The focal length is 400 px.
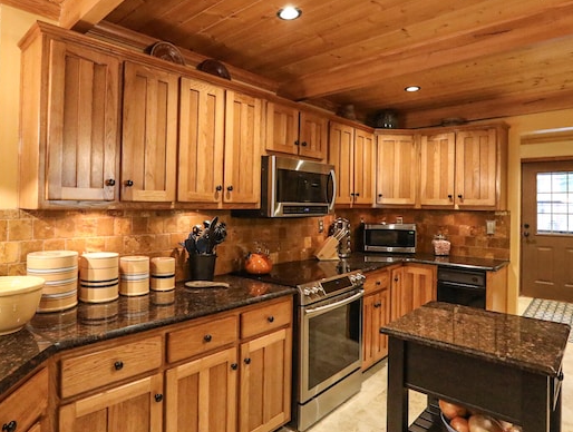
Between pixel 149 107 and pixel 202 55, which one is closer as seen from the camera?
pixel 149 107

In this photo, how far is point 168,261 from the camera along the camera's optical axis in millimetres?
2315

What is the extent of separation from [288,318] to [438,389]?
104 cm

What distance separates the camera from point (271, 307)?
2.44 meters

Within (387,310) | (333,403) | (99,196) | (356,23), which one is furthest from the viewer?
(387,310)

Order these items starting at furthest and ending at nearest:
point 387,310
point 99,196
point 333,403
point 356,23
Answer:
point 387,310, point 333,403, point 356,23, point 99,196

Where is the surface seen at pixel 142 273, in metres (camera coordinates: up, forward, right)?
(-0.31, 2.19, -0.79)

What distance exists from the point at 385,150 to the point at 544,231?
11.9 ft

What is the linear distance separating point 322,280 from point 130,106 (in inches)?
65.0

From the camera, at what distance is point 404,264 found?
4010 millimetres

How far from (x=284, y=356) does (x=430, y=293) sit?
6.37 ft

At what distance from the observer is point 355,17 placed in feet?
7.62

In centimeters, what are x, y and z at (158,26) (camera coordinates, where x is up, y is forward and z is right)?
(114, 234, -77)

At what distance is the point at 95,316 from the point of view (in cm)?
181

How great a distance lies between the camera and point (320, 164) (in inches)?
132

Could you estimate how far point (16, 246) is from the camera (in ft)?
6.46

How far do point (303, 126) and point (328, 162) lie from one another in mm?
480

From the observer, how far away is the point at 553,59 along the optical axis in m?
3.03

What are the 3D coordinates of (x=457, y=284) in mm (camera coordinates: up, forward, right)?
(-621, 3830, 1553)

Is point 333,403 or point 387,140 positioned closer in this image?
point 333,403

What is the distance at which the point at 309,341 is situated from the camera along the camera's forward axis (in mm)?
2647

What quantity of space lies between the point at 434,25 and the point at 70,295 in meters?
2.54

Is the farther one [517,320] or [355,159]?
[355,159]
